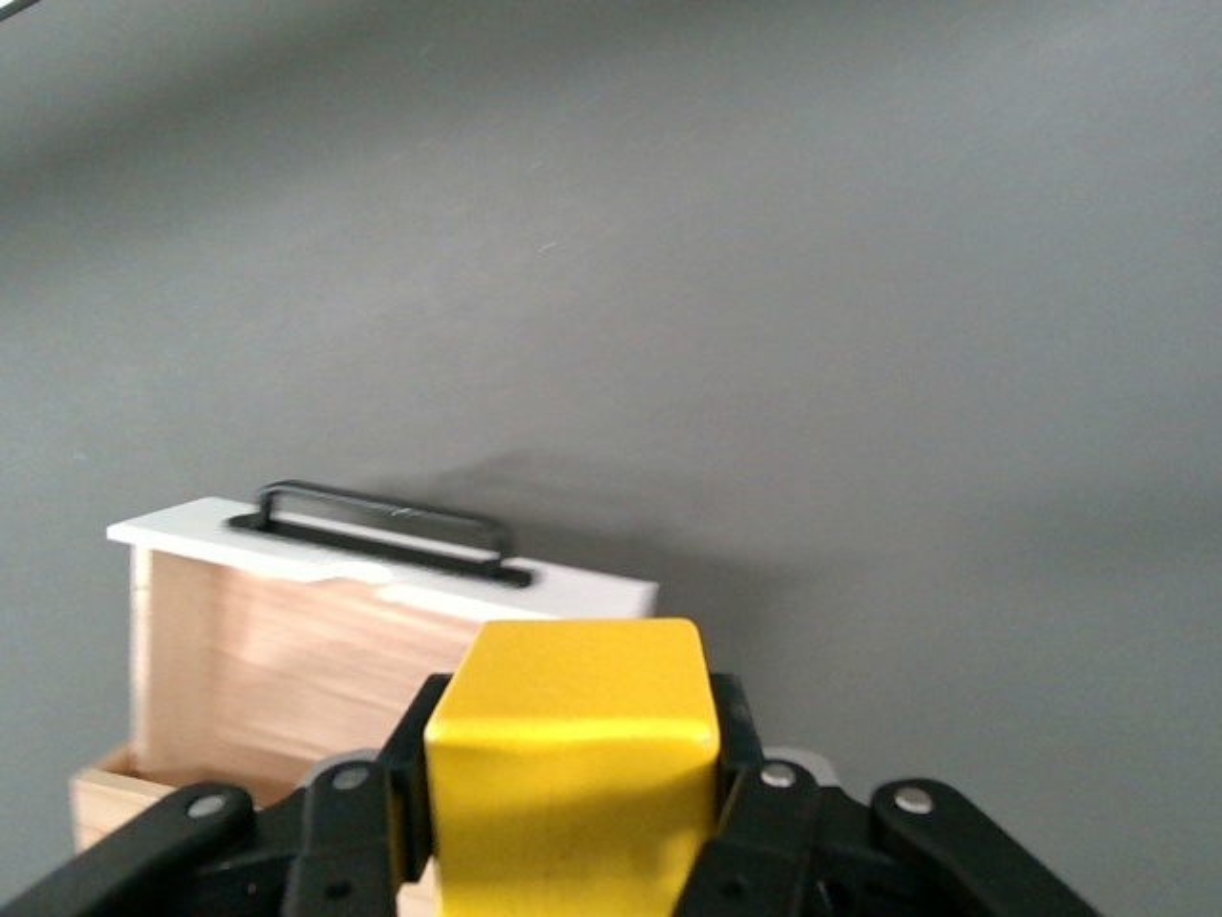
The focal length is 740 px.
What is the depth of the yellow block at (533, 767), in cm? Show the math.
Real span ≈ 4.8 cm
Edge pixels: (428, 767), (715, 767)
Span in the image = 715 - 428 = 287 px
Depth = focal length * real span / span in the image = 740 * 4.8 / 287 = 12.4 cm
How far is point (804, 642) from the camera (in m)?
0.55
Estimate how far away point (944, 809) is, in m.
0.10
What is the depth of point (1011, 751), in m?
0.54
